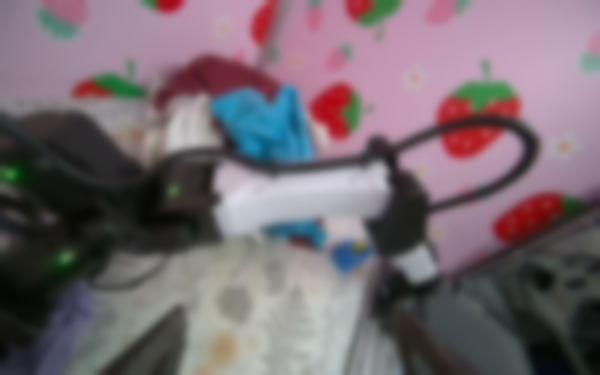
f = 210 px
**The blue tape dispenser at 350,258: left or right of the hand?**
right

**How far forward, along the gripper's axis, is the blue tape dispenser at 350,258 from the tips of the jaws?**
around 0.302 m

